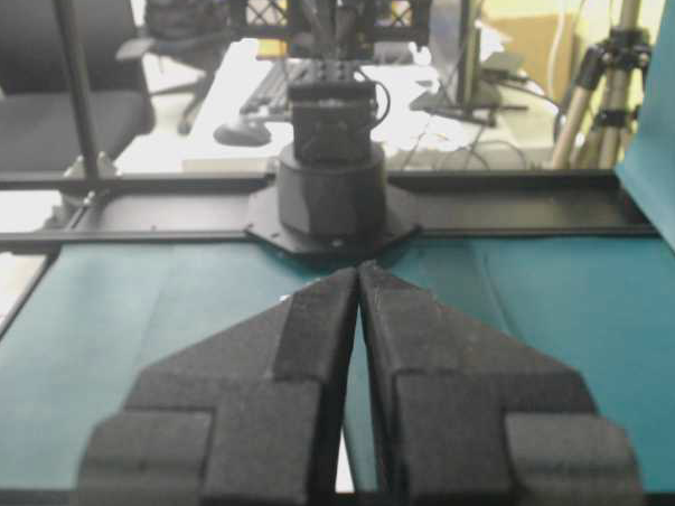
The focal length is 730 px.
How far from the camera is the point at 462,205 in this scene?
2.964ft

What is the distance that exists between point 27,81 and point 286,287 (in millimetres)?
1810

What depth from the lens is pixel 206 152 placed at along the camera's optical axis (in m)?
1.390

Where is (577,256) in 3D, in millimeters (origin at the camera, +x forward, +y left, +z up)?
(782, -257, -4)

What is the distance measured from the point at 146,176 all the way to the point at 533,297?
510 millimetres

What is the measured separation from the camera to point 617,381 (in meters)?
0.599

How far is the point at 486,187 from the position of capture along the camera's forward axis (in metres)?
0.947

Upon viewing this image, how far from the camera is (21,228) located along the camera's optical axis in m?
0.843

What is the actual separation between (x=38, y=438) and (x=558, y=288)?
1.612 feet

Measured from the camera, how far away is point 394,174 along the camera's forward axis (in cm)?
94.8

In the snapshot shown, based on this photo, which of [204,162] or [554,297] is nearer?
[554,297]

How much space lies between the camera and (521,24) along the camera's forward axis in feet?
7.379

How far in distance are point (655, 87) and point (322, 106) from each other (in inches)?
16.23

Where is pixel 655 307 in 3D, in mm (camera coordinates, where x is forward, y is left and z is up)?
(697, -304, -52)

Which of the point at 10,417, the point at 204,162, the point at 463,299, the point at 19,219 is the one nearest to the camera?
the point at 10,417

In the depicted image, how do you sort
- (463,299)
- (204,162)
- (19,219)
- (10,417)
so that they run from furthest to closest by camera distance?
(204,162) → (19,219) → (463,299) → (10,417)

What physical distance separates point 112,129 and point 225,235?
4.223 feet

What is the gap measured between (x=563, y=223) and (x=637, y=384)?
0.997 feet

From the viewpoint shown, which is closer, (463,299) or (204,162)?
(463,299)

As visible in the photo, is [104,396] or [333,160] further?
[333,160]

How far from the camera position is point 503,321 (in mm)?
672

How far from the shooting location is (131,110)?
2102 millimetres

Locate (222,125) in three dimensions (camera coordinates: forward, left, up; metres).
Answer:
(1.519, 0.240, 0.264)
